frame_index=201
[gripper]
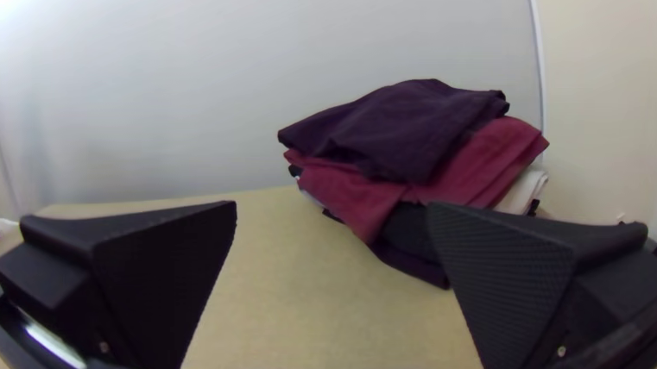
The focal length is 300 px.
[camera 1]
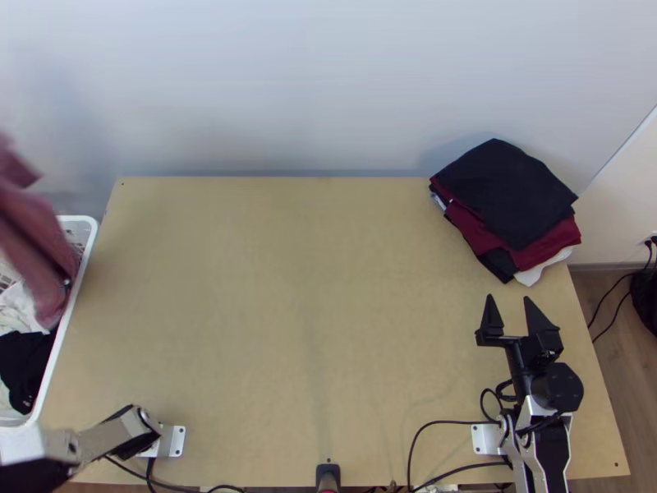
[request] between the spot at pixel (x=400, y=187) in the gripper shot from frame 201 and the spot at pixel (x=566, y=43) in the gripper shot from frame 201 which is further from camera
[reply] spot at pixel (x=566, y=43) in the gripper shot from frame 201
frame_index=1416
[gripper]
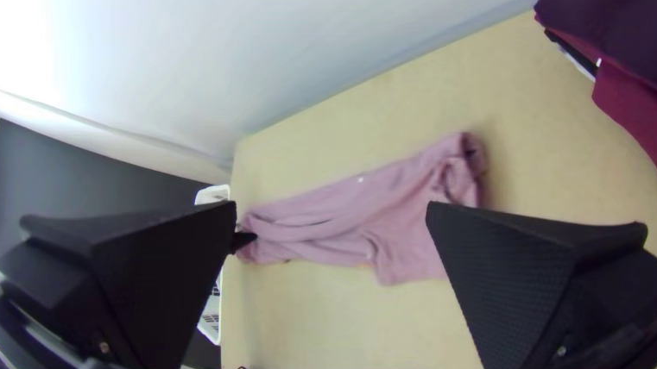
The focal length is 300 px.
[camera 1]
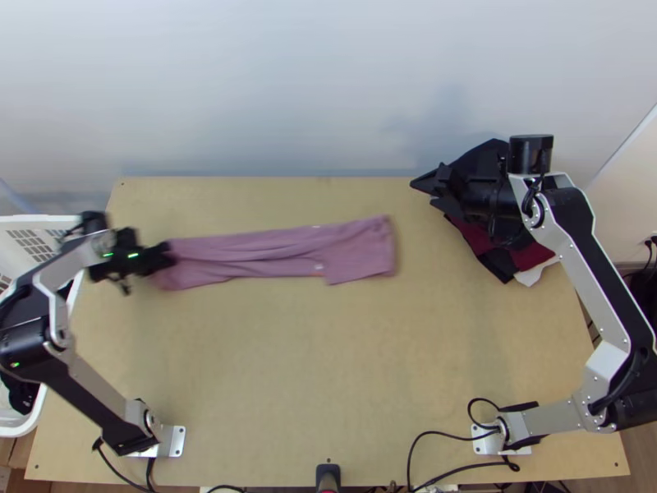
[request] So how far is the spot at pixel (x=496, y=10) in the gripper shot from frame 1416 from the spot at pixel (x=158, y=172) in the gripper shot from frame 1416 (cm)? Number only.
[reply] 181.2
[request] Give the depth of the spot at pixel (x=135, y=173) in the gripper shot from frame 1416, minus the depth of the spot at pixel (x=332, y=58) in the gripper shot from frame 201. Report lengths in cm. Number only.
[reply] 93.6
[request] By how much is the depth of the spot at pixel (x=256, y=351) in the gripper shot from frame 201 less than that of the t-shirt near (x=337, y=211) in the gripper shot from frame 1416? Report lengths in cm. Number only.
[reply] 27.9
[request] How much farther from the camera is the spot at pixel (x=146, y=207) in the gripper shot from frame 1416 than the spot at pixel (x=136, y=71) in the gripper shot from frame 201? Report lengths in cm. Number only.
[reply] 97.1
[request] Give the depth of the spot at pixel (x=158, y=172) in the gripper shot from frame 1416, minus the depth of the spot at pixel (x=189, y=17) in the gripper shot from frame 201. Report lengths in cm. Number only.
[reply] 107.9
